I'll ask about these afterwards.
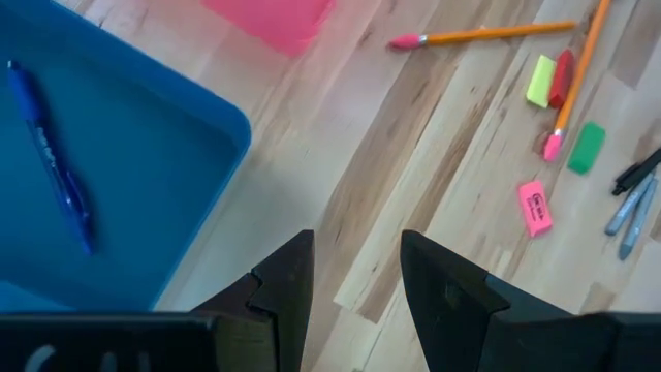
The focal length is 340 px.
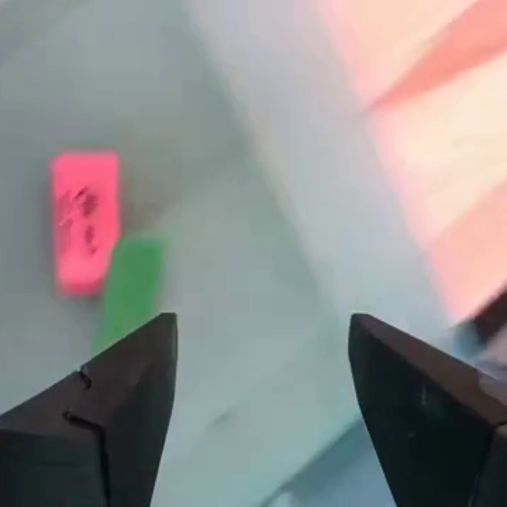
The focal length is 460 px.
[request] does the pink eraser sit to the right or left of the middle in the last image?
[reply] left
